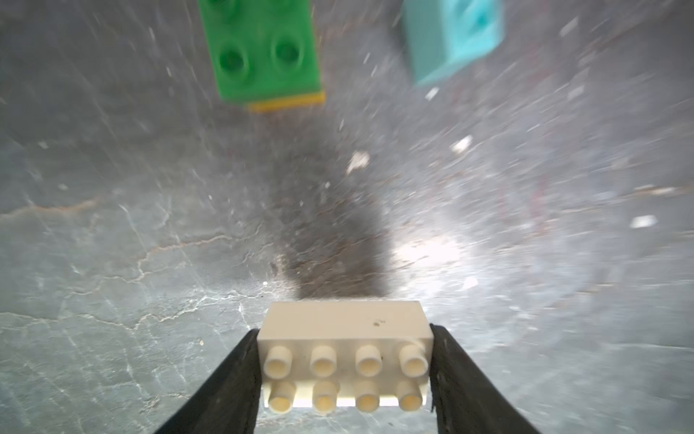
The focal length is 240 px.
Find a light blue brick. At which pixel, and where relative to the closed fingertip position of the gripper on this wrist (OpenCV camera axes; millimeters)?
(451,38), offset (32, -99, -21)

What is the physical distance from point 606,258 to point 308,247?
168 mm

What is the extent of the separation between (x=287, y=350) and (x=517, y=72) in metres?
0.148

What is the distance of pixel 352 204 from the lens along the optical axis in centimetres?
12.4

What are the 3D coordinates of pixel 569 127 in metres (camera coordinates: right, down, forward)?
(0.110, -0.037, 0.120)

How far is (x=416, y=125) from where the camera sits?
0.116 m

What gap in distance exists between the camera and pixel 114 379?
0.143 meters

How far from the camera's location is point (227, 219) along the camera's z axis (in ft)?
0.405

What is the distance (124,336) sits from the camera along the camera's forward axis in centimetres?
13.7

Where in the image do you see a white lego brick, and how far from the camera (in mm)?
(344,327), 88 mm

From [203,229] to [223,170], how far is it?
0.101ft

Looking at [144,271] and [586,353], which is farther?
[586,353]

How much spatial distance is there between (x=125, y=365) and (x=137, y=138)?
4.86 inches

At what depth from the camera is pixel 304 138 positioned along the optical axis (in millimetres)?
116

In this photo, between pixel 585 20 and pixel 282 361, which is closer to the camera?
pixel 282 361

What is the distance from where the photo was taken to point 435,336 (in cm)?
8.5

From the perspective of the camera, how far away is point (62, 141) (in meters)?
0.112

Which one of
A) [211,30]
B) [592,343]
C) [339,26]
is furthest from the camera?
[592,343]

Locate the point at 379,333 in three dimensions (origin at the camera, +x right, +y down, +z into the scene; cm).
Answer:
(1.2, 4.1, 8.5)
